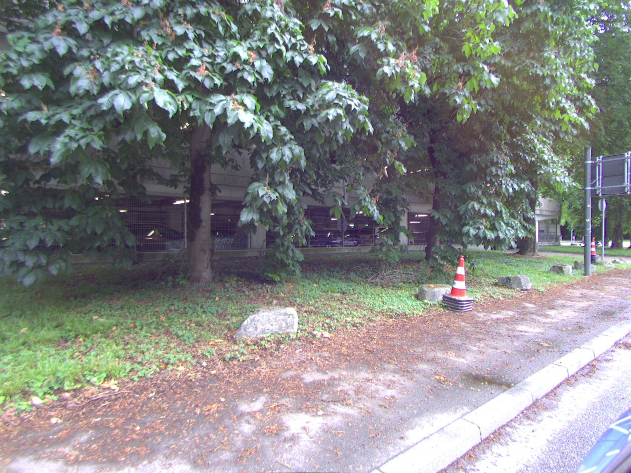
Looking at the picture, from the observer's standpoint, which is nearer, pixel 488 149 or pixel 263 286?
pixel 263 286

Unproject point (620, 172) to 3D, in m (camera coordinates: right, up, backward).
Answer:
(10.04, 2.03, -13.05)

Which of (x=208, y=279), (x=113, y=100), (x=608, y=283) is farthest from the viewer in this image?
(x=608, y=283)

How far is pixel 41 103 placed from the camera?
366 centimetres

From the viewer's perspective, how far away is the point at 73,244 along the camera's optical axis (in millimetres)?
4897

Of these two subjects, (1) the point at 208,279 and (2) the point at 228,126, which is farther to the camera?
(1) the point at 208,279

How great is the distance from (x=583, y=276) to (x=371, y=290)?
8340 millimetres

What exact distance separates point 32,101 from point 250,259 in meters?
9.04

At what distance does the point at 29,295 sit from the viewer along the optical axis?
18.0 feet

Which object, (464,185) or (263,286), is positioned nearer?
(263,286)

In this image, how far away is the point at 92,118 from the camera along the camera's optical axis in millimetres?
3350

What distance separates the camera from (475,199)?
30.7 ft

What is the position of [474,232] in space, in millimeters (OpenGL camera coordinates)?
(3235, 78, -8057)

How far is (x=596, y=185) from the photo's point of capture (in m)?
13.3

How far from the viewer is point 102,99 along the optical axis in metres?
2.67

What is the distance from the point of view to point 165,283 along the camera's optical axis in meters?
6.58

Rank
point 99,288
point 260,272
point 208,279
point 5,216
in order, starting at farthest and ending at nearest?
point 260,272 > point 208,279 > point 99,288 > point 5,216

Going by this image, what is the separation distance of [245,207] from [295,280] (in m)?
4.96

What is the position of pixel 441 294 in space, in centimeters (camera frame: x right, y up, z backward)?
(236, -104, -739)

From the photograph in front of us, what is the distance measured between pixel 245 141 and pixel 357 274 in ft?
22.4

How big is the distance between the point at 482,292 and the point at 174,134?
7036 mm

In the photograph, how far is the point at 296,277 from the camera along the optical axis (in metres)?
8.76

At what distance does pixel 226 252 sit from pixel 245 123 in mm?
9415
